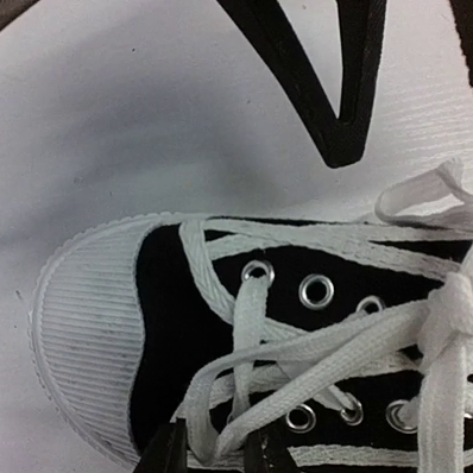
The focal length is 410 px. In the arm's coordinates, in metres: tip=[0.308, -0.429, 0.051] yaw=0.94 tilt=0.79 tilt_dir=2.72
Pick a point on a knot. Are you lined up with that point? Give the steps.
Knot: at (462, 302)
Spot straight below the gripper: (249, 412)
Offset right in the picture ≈ 0.052 m
Offset up in the picture ≈ 0.028 m
Picture right, in the arm's axes = (cos(yaw), sin(yaw)) = (cos(0.94), sin(0.94)) = (0.590, 0.808)
Picture up, in the arm's axes = (-sin(yaw), cos(yaw)) = (-0.808, 0.590)
Move = offset right · picture right + offset up · picture up = 0.052 · (0.590, 0.808) + 0.028 · (-0.808, 0.590) = (0.008, 0.059) m
Target = tip + move = (0.308, -0.429) + (0.008, 0.059) = (0.316, -0.370) m
Distance to move = √(0.008² + 0.059²) = 0.060 m
Lined up (within 0.02 m)? 0.060 ≥ 0.02, so no
